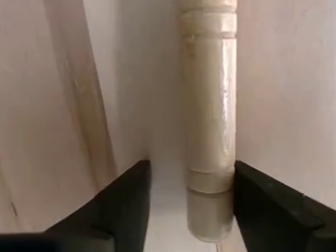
how far away is the wooden tool handle at pixel (x=208, y=96) from the camera in this shot
In cm, please. Digits only.
8.2
If I'm looking through this camera, how far away is the spot at (x=104, y=41)? In cm, please. Digits only.
9.1
Report the depth value at the spot at (x=4, y=207). In cm, please. Digits only.
10.8
What distance is the spot at (x=314, y=182) from the camera at? In cm, please. Digits only.
11.0
Tell me the distance from the viewpoint to the spot at (x=6, y=129). In cm, please. Digits only.
9.9
Compute the norm of the vector from the spot at (x=168, y=180) to the wooden tool handle at pixel (x=208, y=96). In cm, please. Digits only.
3.9
